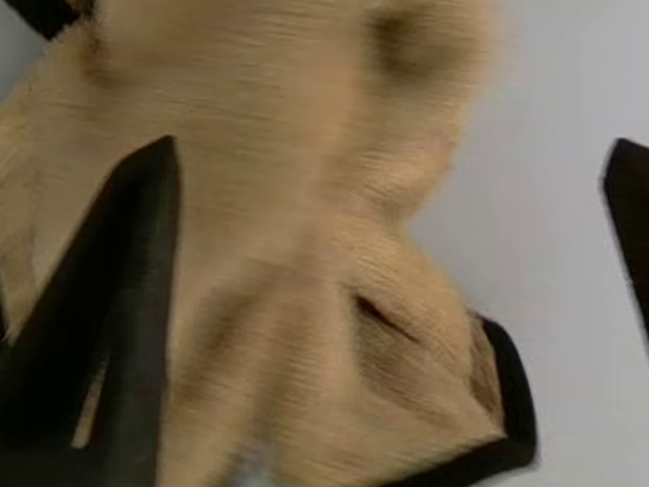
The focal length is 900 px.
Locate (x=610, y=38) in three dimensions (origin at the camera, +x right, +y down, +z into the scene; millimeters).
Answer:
(82, -59, 252)

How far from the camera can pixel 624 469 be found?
10.61 inches

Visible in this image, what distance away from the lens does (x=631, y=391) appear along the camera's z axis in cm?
26.8

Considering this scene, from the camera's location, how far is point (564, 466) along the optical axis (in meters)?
0.263

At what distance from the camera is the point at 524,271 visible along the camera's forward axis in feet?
0.829

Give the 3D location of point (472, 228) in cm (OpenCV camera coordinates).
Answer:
(4.1, -0.4, 24.7)

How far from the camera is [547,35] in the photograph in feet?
0.811

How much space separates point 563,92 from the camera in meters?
0.250

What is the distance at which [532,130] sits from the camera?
24.9 cm

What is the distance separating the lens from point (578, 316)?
0.850 feet

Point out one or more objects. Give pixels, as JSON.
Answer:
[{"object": "towel", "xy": [250, 156]}]
